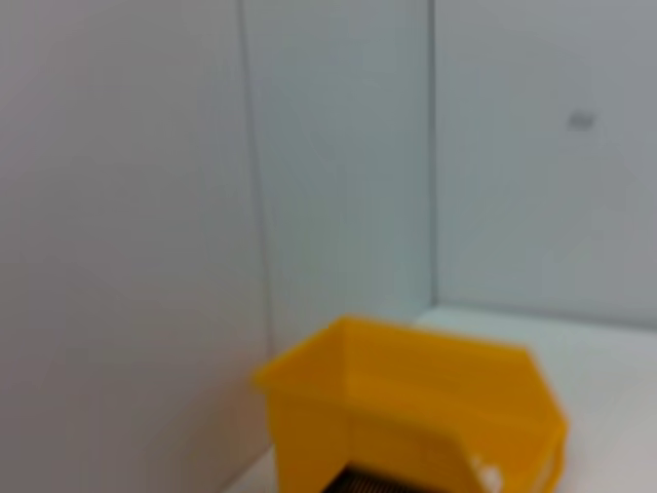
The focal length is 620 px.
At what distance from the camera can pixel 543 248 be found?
2.763 feet

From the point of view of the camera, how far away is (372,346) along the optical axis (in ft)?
1.926

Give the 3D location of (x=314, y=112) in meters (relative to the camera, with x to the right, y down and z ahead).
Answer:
(-0.007, -0.140, 0.640)

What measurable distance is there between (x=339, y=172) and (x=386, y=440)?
1.080ft

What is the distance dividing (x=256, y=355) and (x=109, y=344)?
17.4 centimetres

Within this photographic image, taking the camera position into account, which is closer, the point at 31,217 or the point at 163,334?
the point at 31,217

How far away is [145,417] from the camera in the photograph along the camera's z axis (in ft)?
1.590

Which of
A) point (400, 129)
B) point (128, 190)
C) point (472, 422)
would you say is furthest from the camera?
point (400, 129)

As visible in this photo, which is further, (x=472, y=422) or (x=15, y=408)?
(x=472, y=422)

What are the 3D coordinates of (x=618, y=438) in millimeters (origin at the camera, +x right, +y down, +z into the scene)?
(275, 175, 584)

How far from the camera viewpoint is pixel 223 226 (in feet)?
1.773

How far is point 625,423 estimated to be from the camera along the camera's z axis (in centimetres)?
60.6

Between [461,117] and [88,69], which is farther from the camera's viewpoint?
[461,117]

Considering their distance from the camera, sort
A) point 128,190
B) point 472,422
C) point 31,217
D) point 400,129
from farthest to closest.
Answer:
point 400,129 → point 472,422 → point 128,190 → point 31,217

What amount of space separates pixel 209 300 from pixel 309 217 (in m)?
0.161

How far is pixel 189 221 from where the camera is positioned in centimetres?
50.5

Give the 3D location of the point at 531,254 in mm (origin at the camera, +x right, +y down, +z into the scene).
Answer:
(284, 7, 852)

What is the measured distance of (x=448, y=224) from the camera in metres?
0.895

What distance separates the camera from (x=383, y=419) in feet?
1.442

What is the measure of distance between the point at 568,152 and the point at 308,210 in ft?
1.200

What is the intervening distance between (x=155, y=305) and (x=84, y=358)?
69mm

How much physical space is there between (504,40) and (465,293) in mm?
348

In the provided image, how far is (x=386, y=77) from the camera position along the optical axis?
2.474 feet
